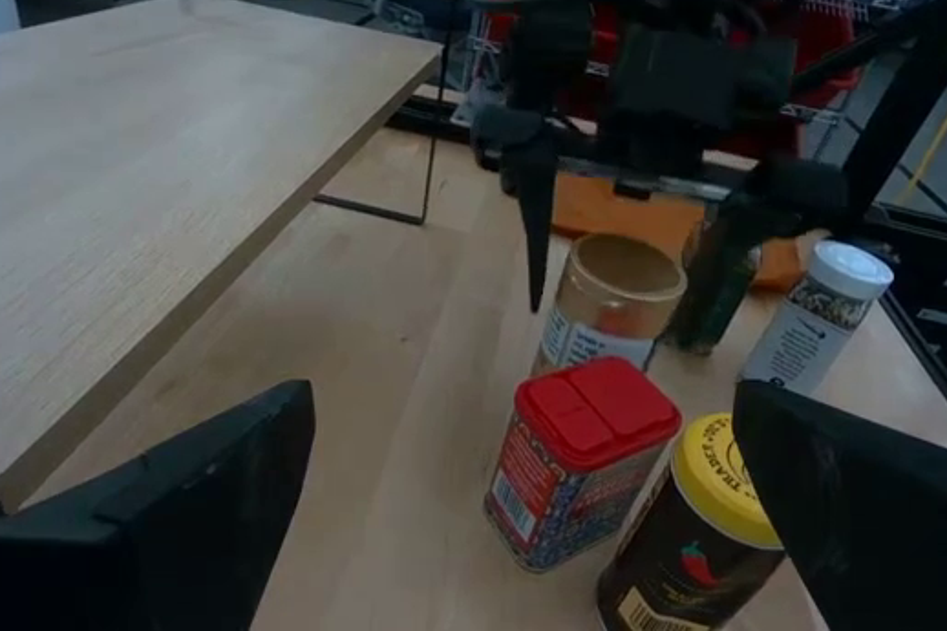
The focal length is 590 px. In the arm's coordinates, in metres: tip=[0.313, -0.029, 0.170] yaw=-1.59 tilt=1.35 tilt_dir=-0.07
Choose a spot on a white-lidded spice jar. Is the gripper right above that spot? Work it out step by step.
White-lidded spice jar: at (821, 313)
Where the gripper would land: (494, 508)
Offset right in the image ~ 0.212 m
Offset up in the image ~ 0.207 m
Image right, in the arm's axes = (cos(yaw), sin(yaw)) = (cos(-1.59), sin(-1.59)) = (-0.019, -1.000)
Image up, in the arm's axes = (-sin(yaw), cos(yaw)) = (1.000, -0.019)
Move = offset right * image right + offset up * image up = 0.212 * (-0.019, -1.000) + 0.207 * (1.000, -0.019) = (0.203, -0.216) m
New position = tip + move = (0.313, -0.029) + (0.203, -0.216) = (0.516, -0.245) m
Length of the move = sqrt(0.203**2 + (-0.216)**2) = 0.296 m
Lined up (within 0.02 m)? 0.296 >= 0.02, so no
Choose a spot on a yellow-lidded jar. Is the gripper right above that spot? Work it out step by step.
Yellow-lidded jar: at (699, 556)
Where the gripper would land: (494, 508)
Offset right in the image ~ 0.087 m
Offset up in the image ~ 0.043 m (measured in the arm's xy plane; from this camera angle, the point appears below the landing spot)
Image right, in the arm's axes = (cos(yaw), sin(yaw)) = (cos(-1.59), sin(-1.59)) = (-0.019, -1.000)
Image up, in the arm's axes = (-sin(yaw), cos(yaw)) = (1.000, -0.019)
Move = offset right * image right + offset up * image up = 0.087 * (-0.019, -1.000) + 0.043 * (1.000, -0.019) = (0.041, -0.088) m
New position = tip + move = (0.313, -0.029) + (0.041, -0.088) = (0.354, -0.117) m
Length of the move = sqrt(0.041**2 + (-0.088)**2) = 0.097 m
Lined up (within 0.02 m)? 0.097 >= 0.02, so no
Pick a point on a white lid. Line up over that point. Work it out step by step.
White lid: at (849, 271)
Where the gripper would land: (494, 508)
Offset right in the image ~ 0.216 m
Offset up in the image ~ 0.210 m
Image right, in the arm's axes = (cos(yaw), sin(yaw)) = (cos(-1.59), sin(-1.59)) = (-0.019, -1.000)
Image up, in the arm's axes = (-sin(yaw), cos(yaw)) = (1.000, -0.019)
Move = offset right * image right + offset up * image up = 0.216 * (-0.019, -1.000) + 0.210 * (1.000, -0.019) = (0.206, -0.220) m
New position = tip + move = (0.313, -0.029) + (0.206, -0.220) = (0.519, -0.249) m
Length of the move = sqrt(0.206**2 + (-0.220)**2) = 0.301 m
Lined up before the move (within 0.02 m)? 0.301 >= 0.02, so no
